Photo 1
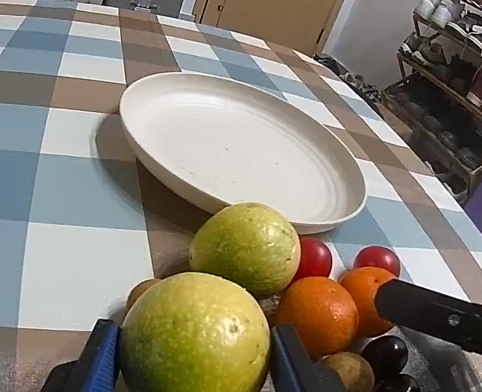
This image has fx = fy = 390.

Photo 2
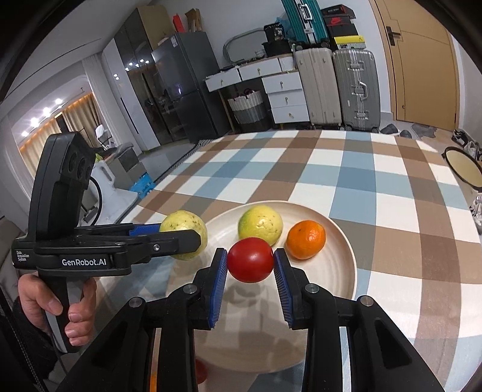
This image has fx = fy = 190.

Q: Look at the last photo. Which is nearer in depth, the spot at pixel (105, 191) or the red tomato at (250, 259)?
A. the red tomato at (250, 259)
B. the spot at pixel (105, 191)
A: A.
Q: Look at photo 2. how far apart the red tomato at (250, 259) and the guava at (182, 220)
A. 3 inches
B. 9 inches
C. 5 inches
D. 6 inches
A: A.
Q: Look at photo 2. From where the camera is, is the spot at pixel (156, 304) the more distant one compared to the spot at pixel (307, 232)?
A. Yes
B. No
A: B.
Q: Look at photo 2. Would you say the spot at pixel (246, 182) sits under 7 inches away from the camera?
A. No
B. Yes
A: A.
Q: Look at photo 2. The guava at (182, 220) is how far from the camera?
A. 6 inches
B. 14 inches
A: A.
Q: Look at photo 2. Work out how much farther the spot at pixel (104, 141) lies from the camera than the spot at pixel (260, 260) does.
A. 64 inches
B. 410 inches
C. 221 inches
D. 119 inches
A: D.
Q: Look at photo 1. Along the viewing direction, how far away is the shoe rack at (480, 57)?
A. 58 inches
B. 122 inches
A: A.
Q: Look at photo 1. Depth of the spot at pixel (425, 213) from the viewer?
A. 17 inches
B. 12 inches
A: A.
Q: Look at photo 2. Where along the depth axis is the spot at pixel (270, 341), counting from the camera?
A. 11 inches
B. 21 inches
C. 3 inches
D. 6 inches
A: D.
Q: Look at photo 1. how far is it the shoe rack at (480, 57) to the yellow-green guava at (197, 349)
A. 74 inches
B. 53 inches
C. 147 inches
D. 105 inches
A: A.
